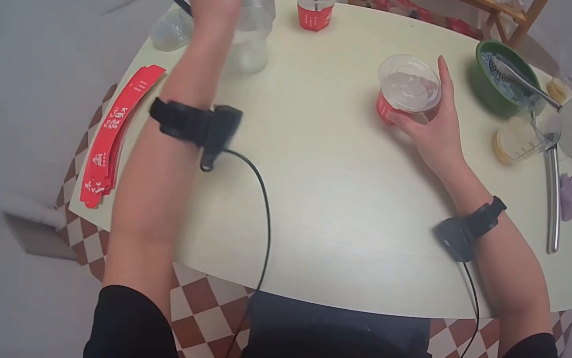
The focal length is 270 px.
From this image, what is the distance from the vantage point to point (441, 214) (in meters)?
0.350

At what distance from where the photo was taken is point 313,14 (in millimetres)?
439

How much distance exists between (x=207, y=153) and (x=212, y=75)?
0.087m

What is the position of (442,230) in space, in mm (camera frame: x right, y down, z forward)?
(226, 77, 336)

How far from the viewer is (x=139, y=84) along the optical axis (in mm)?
461

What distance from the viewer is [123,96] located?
0.453 meters

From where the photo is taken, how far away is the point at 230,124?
28.8cm

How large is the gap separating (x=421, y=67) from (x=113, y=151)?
529mm

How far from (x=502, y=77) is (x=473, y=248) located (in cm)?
33.6

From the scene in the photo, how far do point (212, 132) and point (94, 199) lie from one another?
318 mm

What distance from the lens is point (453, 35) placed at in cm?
44.6

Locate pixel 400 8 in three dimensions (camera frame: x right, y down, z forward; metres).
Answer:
(0.437, -0.659, 0.811)

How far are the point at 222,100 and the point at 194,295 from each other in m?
0.867

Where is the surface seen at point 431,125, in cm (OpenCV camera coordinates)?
(20.4, -7.3, 32.9)

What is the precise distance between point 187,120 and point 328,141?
213mm

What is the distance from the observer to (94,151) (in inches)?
16.18

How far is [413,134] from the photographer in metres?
0.343

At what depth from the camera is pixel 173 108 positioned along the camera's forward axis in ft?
0.853
